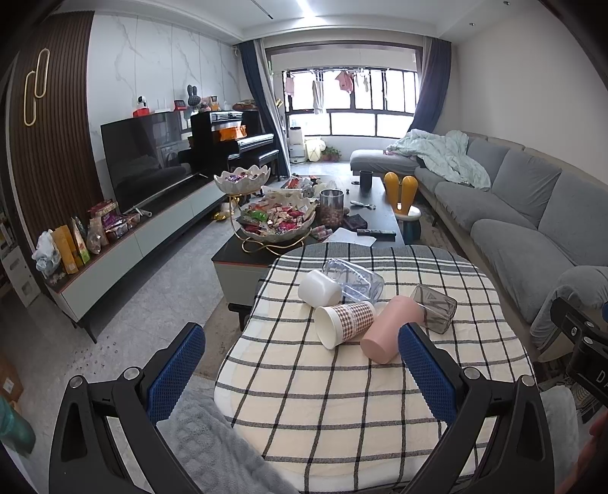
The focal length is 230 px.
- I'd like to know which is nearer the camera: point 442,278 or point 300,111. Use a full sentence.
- Measured from the camera, the closer of point 442,278 and point 300,111 is point 442,278.
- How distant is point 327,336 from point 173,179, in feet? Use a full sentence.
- The straight-line distance between point 173,179 and point 327,336 is 7.1 ft.
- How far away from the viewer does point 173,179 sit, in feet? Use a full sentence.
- The image puts point 173,179 at a depth of 6.3 ft.
